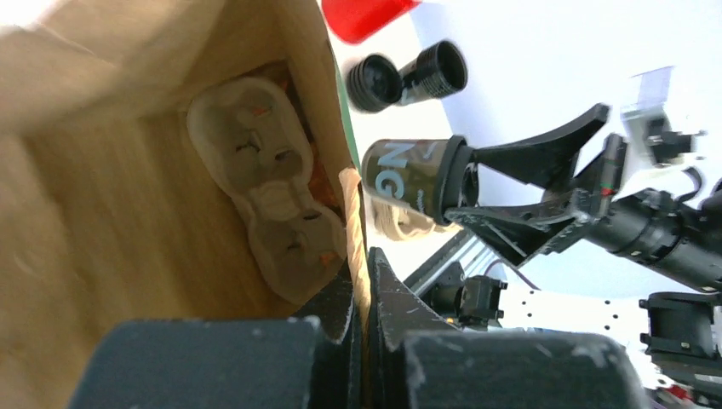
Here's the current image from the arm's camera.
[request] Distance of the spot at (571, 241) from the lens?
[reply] 26.7 cm
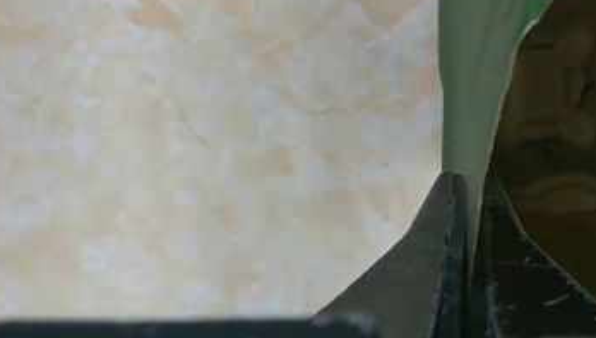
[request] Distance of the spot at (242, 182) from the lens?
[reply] 37.9 cm
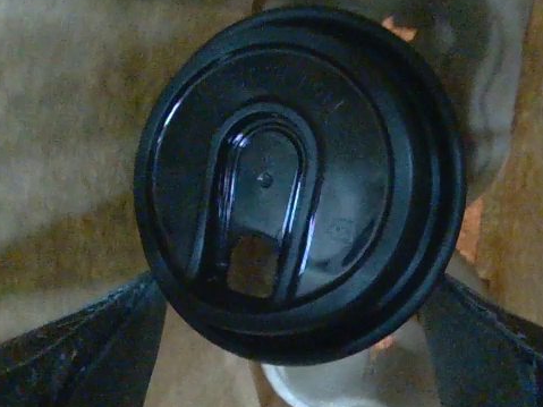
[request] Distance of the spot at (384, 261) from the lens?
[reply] 10.7 cm
